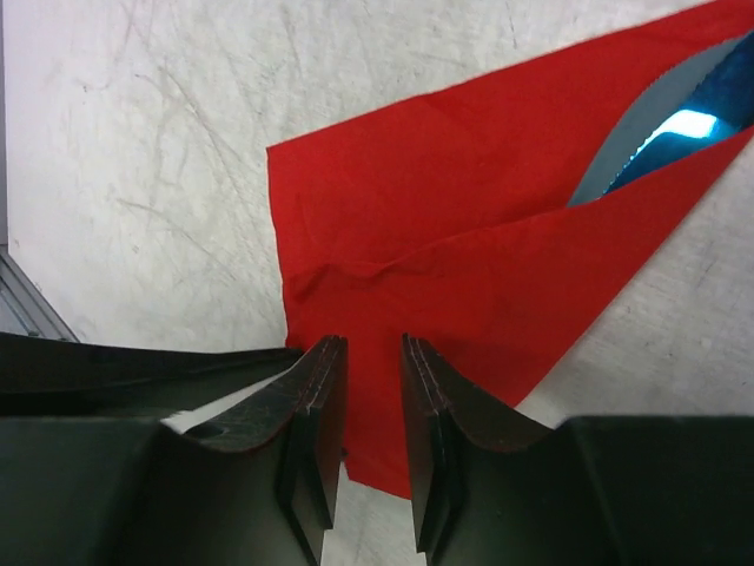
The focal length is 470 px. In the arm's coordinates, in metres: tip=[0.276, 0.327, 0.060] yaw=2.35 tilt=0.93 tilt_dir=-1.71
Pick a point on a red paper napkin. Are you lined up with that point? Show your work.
Red paper napkin: at (425, 223)
Going straight down, the gripper lands at: (444, 311)
Error right in the image ≈ -0.010 m
Error up in the image ≈ 0.035 m
Image right, in the arm's axes = (cos(yaw), sin(yaw)) = (cos(2.35), sin(2.35)) = (-0.703, 0.711)
Image up, in the arm's axes = (-sin(yaw), cos(yaw)) = (-0.711, -0.703)
Move = error right · image right + error up · image up = -0.010 · (-0.703, 0.711) + 0.035 · (-0.711, -0.703) = (-0.018, -0.032) m
Target = tip + move = (0.276, 0.327) + (-0.018, -0.032) = (0.258, 0.295) m
Length of the move = √((-0.018)² + (-0.032)²) = 0.037 m
Lined up (within 0.02 m)? 0.037 ≥ 0.02, so no
